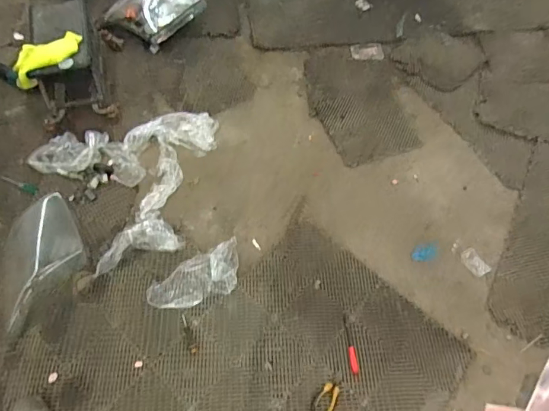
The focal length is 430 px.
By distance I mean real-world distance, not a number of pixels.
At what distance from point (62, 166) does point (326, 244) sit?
116.3 cm

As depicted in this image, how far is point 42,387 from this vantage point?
1373 mm

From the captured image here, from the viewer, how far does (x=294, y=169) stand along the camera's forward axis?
1.886 metres

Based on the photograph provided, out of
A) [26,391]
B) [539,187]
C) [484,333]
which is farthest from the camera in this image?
[539,187]

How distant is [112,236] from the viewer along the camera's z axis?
5.535ft

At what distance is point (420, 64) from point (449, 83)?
0.613 ft

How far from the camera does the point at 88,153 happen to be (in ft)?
6.045

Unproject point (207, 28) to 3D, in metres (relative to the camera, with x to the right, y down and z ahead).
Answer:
(-0.372, -0.986, 2.372)

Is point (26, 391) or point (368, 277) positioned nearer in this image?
point (26, 391)

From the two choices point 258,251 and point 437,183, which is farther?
point 437,183

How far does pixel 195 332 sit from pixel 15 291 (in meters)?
0.688

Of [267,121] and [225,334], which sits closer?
[225,334]

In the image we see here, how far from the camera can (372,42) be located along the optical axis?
7.887ft

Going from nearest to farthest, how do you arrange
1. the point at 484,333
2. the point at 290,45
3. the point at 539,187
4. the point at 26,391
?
the point at 26,391 < the point at 484,333 < the point at 539,187 < the point at 290,45

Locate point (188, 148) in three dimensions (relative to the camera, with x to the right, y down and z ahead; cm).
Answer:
(-39.0, -25.6, 192.7)

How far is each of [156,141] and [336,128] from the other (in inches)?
33.25

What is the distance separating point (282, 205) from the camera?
180.0 centimetres

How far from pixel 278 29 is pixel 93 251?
62.08 inches

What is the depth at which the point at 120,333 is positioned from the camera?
149.1 centimetres

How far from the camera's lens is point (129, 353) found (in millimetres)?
1455

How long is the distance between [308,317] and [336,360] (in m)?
0.174

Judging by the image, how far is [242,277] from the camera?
162.7 centimetres

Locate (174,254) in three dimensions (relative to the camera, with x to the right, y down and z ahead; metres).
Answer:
(-0.389, 0.189, 1.647)
